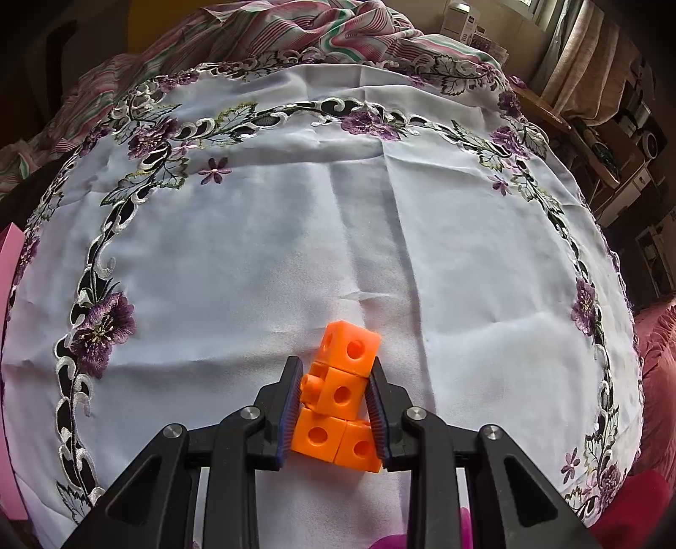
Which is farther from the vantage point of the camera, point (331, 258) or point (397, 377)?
point (331, 258)

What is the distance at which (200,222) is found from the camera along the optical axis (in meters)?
0.153

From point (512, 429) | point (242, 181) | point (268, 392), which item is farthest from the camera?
point (242, 181)

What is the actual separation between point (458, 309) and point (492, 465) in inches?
4.27

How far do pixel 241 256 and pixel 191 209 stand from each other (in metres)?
0.060

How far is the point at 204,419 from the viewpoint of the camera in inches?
4.22

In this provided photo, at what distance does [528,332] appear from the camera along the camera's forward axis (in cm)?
14.5

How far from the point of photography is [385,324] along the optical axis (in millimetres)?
137

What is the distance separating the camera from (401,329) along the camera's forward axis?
0.136 m

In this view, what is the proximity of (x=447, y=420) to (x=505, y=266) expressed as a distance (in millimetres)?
123

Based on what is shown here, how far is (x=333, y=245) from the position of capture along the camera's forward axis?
15.5 centimetres

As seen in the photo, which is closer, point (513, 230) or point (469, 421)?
point (469, 421)

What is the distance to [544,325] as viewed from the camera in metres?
0.149

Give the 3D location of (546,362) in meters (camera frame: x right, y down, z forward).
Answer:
(0.156, 0.049, 0.136)

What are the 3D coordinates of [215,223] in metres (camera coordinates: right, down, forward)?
(-0.077, -0.047, 0.154)

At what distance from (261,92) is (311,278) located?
247 mm

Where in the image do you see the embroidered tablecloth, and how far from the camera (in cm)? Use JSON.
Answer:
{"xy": [295, 236], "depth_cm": 15.5}

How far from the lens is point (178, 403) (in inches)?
4.26
